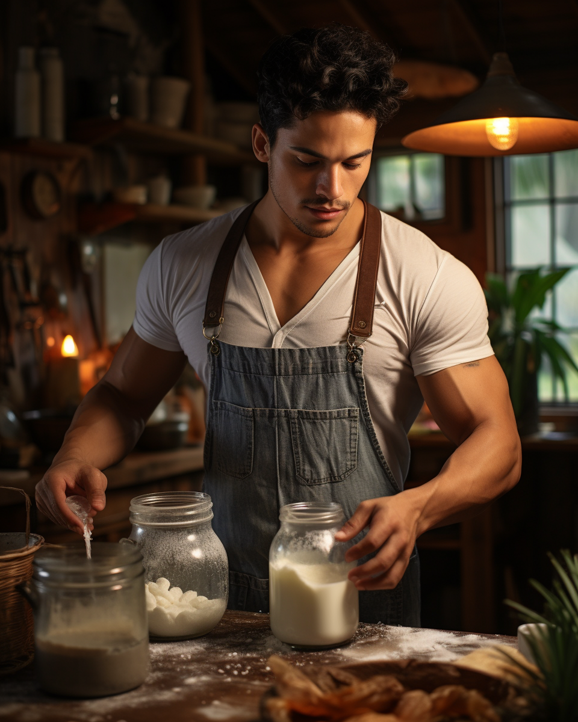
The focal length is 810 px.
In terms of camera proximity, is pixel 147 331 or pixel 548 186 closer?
pixel 147 331

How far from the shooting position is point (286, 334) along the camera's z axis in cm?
165

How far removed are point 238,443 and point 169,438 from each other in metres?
2.01

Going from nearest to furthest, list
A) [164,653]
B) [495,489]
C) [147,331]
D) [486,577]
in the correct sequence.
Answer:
1. [164,653]
2. [495,489]
3. [147,331]
4. [486,577]

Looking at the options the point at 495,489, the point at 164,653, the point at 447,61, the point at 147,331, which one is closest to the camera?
the point at 164,653

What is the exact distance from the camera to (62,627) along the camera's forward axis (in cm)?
107

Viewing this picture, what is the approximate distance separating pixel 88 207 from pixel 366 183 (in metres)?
1.79

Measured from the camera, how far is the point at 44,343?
367 cm

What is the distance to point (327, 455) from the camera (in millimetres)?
1600

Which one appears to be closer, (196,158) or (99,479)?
(99,479)

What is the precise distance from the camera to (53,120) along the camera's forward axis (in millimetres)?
3529

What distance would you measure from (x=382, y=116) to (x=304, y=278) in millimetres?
362

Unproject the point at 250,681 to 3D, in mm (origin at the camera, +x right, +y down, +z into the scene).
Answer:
(-53, 442, 1115)

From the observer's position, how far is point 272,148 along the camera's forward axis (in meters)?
1.61

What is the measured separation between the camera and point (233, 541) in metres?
1.66

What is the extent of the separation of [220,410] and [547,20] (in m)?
3.42

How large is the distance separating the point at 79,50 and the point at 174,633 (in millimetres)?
3409

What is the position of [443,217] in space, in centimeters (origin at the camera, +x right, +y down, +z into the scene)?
(88, -82, 463)

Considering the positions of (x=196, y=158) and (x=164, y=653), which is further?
(x=196, y=158)

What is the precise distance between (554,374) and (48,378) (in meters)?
2.46

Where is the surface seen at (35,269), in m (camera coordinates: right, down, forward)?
(-1.15, -0.42, 3.66)

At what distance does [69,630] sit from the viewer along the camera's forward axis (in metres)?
1.07

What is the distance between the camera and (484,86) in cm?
181
